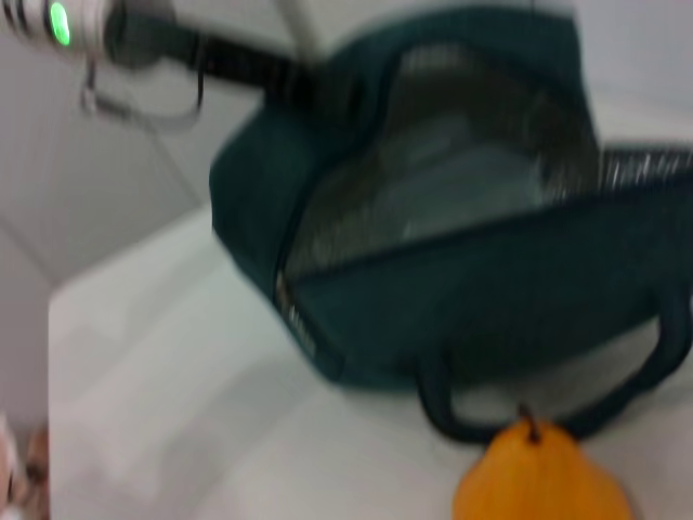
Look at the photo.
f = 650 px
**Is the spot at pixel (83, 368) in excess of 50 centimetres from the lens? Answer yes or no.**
Yes

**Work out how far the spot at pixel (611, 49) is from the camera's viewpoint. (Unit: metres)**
From the viewpoint of this photo, the spot at pixel (611, 49) is 0.588 metres away.

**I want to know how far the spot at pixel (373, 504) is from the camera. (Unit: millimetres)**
From where the picture was taken, the spot at pixel (373, 504) is about 372 millimetres away.

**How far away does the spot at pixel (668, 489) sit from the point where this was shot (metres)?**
From the viewpoint of this photo, the spot at pixel (668, 489) is 0.337 metres away.

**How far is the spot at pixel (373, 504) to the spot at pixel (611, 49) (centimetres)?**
Going straight from the spot at pixel (373, 504) to the spot at pixel (611, 49) covers 44.8 centimetres.

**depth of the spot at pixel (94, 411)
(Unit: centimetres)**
The spot at pixel (94, 411) has a depth from the camera of 56.9 centimetres.

